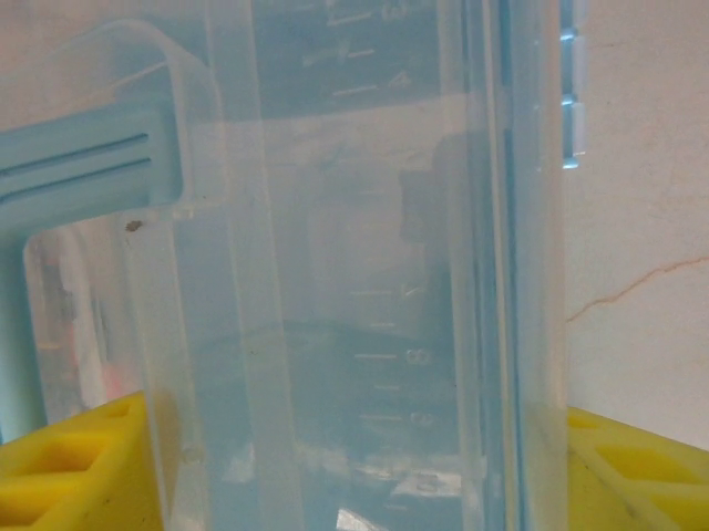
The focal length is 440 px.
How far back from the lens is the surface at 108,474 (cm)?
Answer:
Estimated at 6.8 cm.
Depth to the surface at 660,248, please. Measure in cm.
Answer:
Estimated at 16.0 cm.
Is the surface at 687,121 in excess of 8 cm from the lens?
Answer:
Yes
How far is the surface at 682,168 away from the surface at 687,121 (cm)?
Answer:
Straight line: 1.6 cm.
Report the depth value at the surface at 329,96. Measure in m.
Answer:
Looks like 0.211 m.
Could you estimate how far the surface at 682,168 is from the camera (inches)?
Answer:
It's roughly 6.1 in from the lens.
